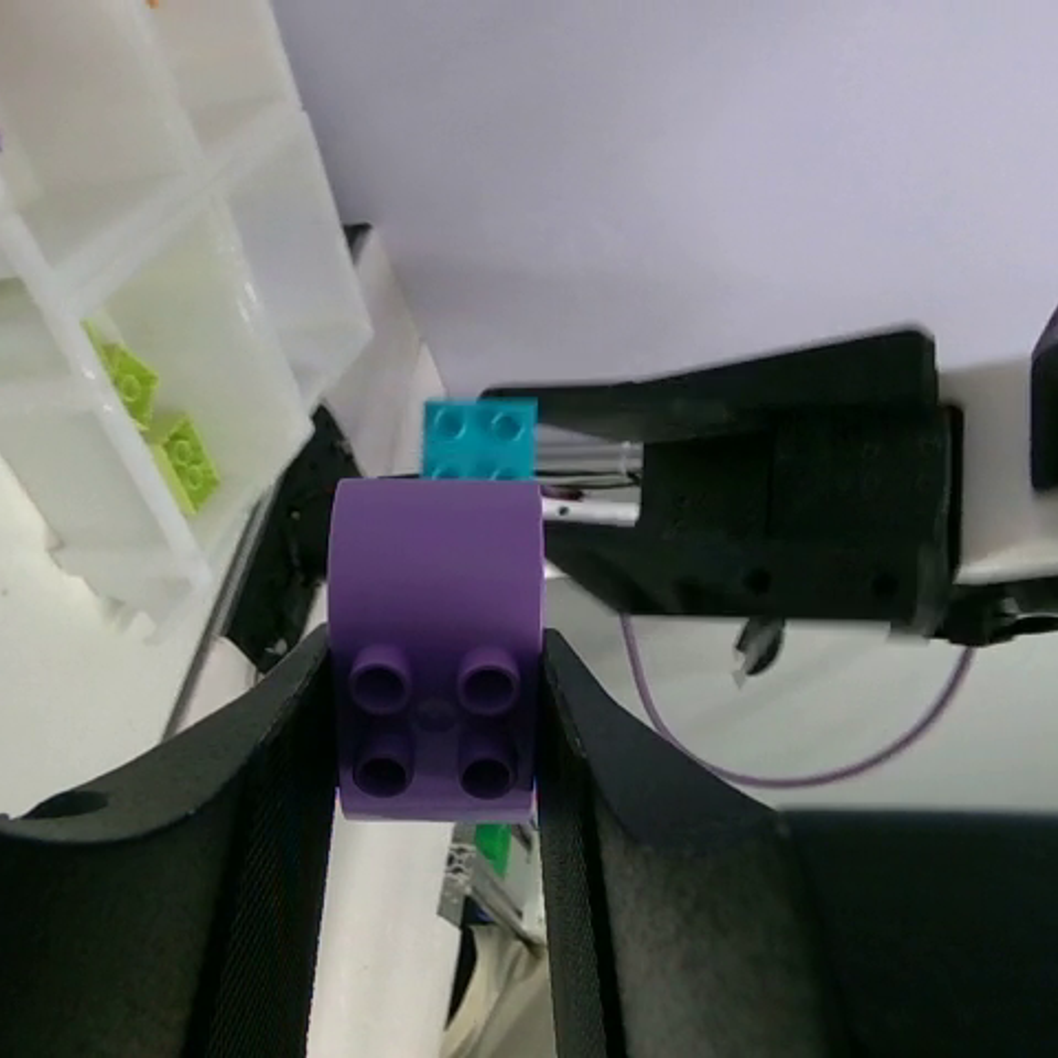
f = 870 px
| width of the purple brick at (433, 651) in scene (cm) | 3 |
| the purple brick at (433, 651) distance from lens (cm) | 12 |
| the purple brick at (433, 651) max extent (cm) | 5 |
